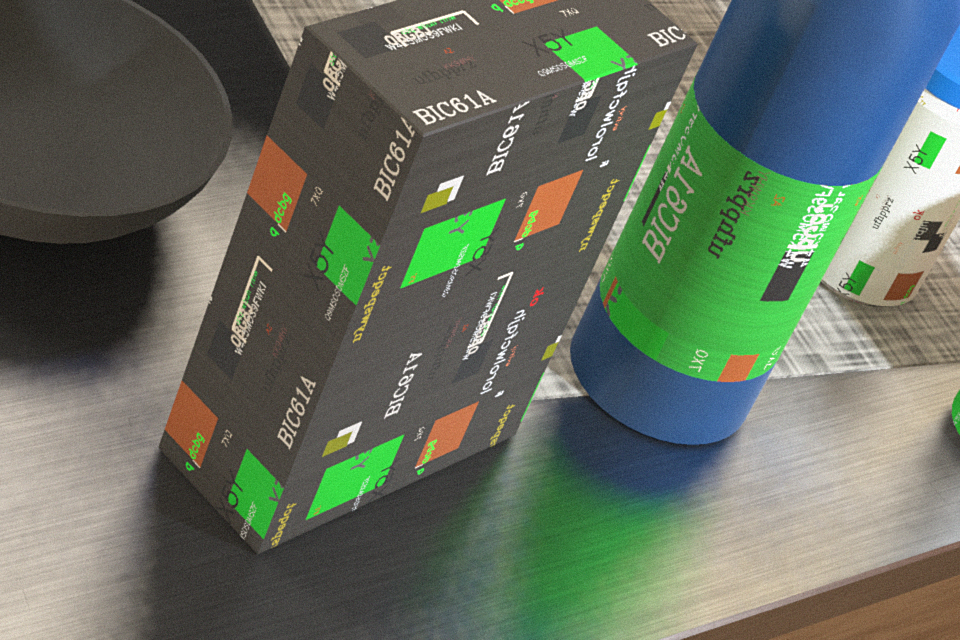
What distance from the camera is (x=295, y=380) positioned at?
1.008m

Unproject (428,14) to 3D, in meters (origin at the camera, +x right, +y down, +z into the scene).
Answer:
(-0.019, -0.112, 0.977)

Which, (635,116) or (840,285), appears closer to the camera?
(635,116)

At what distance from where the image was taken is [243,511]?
105.5 centimetres

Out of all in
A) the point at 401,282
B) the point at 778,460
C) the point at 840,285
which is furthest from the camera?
the point at 840,285

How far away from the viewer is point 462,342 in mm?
1057

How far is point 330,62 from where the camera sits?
943 millimetres

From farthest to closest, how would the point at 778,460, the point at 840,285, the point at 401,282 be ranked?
the point at 840,285 > the point at 778,460 > the point at 401,282

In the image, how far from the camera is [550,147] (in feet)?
3.264

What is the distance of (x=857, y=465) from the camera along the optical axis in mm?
1221

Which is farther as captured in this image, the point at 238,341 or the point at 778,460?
the point at 778,460

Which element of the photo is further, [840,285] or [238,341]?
[840,285]

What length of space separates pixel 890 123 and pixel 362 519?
270 millimetres

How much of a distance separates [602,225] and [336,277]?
14.5 centimetres

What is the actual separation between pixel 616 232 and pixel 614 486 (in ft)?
0.581

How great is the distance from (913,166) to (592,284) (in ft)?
0.529

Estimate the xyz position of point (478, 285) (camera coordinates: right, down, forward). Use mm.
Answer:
(-1, -13, 1032)

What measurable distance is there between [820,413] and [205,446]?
0.324 m

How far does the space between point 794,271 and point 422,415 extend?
0.575ft

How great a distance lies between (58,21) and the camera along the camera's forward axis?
48.18 inches

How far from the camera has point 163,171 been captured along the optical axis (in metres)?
1.191

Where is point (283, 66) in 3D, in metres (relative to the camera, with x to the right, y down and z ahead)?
(-0.097, -0.125, 1.306)

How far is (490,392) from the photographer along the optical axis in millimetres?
1109
